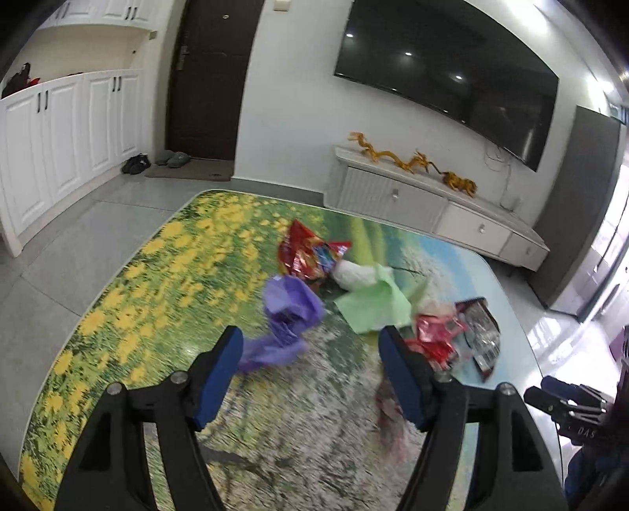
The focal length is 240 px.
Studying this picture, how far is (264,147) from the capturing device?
128.7cm

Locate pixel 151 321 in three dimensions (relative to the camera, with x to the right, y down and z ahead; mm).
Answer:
(-147, 52, 183)

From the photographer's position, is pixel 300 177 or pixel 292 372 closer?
pixel 292 372

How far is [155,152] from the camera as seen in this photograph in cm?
168.0

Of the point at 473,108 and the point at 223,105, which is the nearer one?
the point at 473,108

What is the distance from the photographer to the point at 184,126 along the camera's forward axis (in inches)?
66.12

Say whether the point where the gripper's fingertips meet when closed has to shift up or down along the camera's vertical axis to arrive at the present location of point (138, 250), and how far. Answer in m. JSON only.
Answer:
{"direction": "up", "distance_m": 0.053}

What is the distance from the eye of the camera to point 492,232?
1193mm

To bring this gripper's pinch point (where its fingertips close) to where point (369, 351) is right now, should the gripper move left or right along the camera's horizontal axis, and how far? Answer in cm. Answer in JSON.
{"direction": "right", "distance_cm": 5.4}

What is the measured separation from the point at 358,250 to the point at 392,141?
116.4cm

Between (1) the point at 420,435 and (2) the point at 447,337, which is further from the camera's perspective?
(2) the point at 447,337

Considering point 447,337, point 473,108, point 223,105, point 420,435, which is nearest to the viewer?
point 420,435

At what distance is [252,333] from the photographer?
0.664 ft

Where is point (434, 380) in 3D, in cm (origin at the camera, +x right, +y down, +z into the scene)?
(4.2, 4.0, 6.9)

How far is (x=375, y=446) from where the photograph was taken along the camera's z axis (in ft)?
0.456

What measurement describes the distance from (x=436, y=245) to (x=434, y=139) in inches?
44.77

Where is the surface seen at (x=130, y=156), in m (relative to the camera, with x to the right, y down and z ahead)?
(-1.576, -0.947, 1.500)

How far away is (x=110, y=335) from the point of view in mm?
157

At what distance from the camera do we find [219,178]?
1575 millimetres

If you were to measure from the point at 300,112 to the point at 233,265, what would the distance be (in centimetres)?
121.3

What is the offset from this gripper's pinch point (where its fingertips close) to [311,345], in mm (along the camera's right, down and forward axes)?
(0, 36, 75)

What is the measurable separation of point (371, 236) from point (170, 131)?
2274 mm

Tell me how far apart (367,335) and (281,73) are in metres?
1.370

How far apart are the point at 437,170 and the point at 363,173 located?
0.496 meters

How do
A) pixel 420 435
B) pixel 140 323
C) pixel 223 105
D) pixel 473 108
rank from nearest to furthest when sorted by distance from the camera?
1. pixel 420 435
2. pixel 140 323
3. pixel 473 108
4. pixel 223 105

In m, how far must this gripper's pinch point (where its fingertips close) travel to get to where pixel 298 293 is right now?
0.056

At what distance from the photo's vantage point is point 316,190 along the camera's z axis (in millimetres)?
1429
